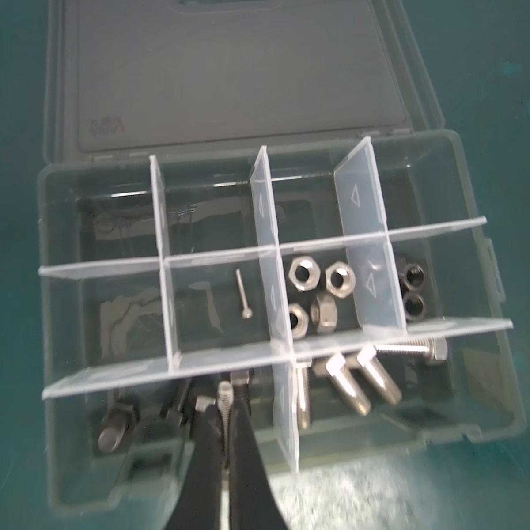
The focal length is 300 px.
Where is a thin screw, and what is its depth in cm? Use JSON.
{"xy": [247, 312], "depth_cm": 23.0}
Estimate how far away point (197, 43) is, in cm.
26.5
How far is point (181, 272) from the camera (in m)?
0.24
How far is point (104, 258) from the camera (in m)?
0.23
